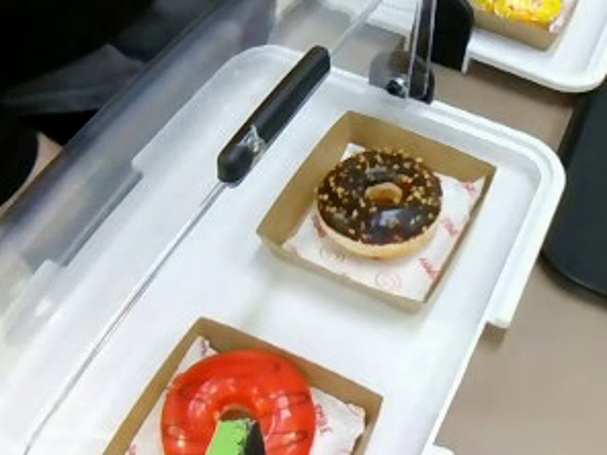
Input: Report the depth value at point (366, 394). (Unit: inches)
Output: 17.5 inches
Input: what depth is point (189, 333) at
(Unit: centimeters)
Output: 46.6 centimeters
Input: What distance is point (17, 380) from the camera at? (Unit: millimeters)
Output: 340 millimeters
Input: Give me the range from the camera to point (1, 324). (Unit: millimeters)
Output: 361 millimeters
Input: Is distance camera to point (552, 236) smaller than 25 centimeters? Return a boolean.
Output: False
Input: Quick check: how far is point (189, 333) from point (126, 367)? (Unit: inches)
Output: 2.2 inches
